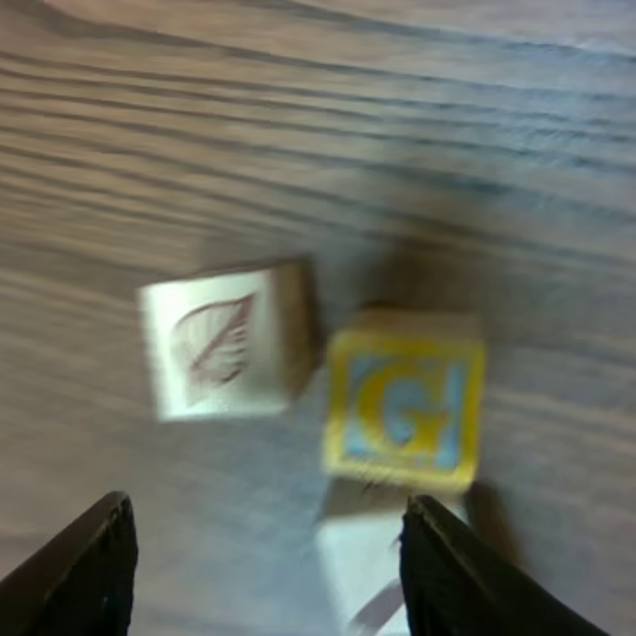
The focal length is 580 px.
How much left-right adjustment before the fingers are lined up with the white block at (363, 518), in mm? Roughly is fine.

21 mm to the right or so.

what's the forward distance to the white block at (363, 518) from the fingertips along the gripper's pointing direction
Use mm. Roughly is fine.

20 mm along the approach axis.

